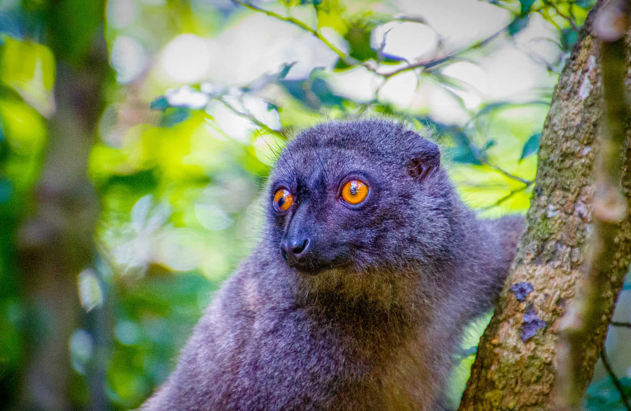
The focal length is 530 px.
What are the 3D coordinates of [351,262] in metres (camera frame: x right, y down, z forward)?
(0.25, 0.40, 3.69)

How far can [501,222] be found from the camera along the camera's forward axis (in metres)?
4.68

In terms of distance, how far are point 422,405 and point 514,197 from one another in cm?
221

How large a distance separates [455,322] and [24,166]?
22.8 feet

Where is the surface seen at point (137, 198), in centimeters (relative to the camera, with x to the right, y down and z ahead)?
(-255, -11, 762)

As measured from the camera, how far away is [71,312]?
609 centimetres

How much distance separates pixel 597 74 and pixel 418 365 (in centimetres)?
225

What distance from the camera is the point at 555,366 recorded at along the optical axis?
2872mm

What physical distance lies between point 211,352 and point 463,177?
2.72 metres

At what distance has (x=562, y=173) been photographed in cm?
309

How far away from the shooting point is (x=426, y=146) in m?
4.19

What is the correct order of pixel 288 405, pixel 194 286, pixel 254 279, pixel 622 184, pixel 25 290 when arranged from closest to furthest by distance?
pixel 622 184 → pixel 288 405 → pixel 254 279 → pixel 25 290 → pixel 194 286

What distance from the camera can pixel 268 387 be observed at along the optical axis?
364cm

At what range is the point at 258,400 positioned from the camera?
143 inches

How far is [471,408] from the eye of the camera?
3.12 meters

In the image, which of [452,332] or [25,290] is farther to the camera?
[25,290]

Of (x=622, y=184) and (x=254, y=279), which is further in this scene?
(x=254, y=279)

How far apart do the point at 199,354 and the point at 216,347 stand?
0.23m

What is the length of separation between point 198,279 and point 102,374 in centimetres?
199

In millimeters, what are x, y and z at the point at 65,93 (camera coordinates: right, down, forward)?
(-2932, -1318, 6220)

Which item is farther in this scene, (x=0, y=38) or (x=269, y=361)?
(x=0, y=38)

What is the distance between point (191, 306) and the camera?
7758 mm

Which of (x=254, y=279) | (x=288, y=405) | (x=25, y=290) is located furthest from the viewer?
(x=25, y=290)
